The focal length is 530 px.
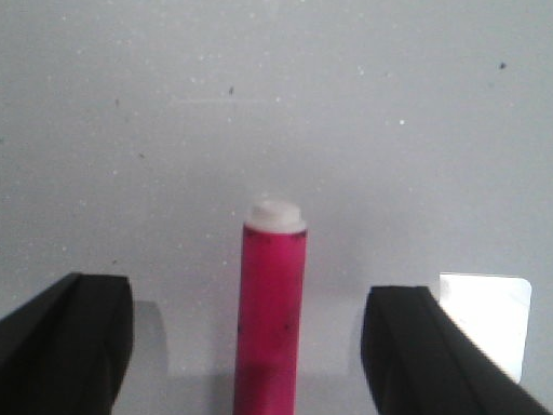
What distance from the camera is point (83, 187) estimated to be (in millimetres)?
137

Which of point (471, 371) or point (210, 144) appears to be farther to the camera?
point (210, 144)

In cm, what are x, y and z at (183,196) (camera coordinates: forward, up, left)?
(13.8, 0.3, 2.5)

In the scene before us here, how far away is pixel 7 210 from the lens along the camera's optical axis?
0.14 m

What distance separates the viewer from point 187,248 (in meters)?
0.14

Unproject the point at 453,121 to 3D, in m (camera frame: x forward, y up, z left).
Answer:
(0.138, 0.022, -0.045)

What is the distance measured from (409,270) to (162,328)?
0.07 metres

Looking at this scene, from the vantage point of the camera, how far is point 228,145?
0.14m

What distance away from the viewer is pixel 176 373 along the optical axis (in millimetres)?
144

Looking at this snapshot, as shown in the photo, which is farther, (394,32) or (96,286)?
(394,32)

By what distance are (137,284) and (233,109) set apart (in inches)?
2.08

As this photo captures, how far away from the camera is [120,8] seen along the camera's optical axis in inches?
5.18

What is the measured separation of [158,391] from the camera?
14.4 cm

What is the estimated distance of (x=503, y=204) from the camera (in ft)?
0.46

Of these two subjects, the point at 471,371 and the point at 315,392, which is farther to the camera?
the point at 315,392

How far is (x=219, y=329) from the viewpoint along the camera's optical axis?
0.14 m

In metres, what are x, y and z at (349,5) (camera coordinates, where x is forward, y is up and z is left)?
(0.133, 0.051, -0.018)

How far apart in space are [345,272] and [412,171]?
3.2 cm

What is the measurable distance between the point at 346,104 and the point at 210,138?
1.42 inches

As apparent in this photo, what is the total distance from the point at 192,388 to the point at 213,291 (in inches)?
1.08

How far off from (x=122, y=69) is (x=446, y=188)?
0.09 metres
